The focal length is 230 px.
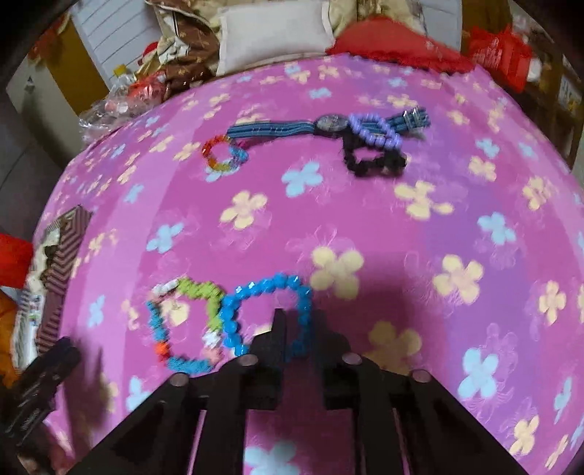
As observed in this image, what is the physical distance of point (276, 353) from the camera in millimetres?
82

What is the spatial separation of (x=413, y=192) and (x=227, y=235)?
16.0 cm

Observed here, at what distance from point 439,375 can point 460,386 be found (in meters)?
0.020

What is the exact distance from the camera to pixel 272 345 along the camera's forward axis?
8.8 centimetres

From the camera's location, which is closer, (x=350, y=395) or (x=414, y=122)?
(x=350, y=395)

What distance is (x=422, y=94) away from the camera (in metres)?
0.247

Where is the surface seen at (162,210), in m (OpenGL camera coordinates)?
(-0.145, 0.054, -0.213)

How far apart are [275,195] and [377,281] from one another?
110 millimetres

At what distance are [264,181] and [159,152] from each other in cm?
22.7

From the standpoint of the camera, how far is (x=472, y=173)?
0.540 feet

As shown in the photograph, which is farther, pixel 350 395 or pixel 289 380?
pixel 289 380

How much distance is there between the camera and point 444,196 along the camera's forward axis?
0.520ft

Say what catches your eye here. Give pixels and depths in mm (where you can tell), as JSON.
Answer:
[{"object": "striped watch", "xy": [330, 122], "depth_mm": 210}, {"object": "purple bracelet", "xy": [372, 130]}, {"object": "black bracelet", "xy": [372, 164]}, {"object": "multicoloured bead bracelet", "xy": [183, 329]}, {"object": "blue bead bracelet", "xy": [266, 285]}]

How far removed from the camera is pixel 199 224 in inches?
7.51

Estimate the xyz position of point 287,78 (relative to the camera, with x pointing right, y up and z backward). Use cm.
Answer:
(-1.2, 34.2, -32.6)

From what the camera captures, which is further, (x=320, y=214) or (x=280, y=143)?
(x=280, y=143)

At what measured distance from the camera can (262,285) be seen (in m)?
0.152

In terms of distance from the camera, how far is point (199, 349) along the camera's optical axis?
0.140 metres
